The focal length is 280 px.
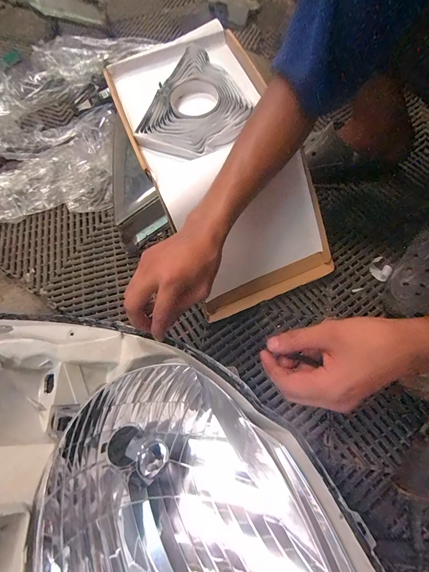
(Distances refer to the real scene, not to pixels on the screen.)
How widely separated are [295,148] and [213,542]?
45.8 centimetres

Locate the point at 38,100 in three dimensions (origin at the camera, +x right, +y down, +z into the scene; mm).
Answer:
(-439, -461, 684)

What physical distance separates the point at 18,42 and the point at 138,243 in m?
0.820

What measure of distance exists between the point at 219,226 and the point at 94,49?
2.138 feet

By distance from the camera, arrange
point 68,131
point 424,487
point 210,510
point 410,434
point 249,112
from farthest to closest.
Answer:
point 68,131 > point 249,112 > point 410,434 > point 424,487 > point 210,510

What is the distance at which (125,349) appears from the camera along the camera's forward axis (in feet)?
1.058

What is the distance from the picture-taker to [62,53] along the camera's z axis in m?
0.662

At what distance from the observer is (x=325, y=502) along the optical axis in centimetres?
27.9

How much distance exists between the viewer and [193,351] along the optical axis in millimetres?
334

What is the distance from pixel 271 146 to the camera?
0.342 meters

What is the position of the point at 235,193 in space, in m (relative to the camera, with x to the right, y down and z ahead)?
(0.025, -0.111, 0.330)

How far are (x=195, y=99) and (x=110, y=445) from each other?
0.530 m

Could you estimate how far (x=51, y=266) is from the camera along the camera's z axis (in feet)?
1.678

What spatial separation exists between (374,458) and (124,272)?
1.535 ft

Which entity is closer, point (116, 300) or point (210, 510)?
point (210, 510)

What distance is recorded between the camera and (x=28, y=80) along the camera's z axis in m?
0.712

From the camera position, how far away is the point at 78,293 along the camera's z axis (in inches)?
18.81

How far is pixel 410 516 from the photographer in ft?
1.094

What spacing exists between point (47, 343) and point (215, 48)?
537 millimetres

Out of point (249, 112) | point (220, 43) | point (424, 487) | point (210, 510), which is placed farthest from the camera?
point (220, 43)

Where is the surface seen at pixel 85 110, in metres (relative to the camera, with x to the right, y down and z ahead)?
(-0.308, -0.419, 0.659)

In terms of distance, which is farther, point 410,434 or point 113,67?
point 113,67

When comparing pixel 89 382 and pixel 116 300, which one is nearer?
pixel 89 382
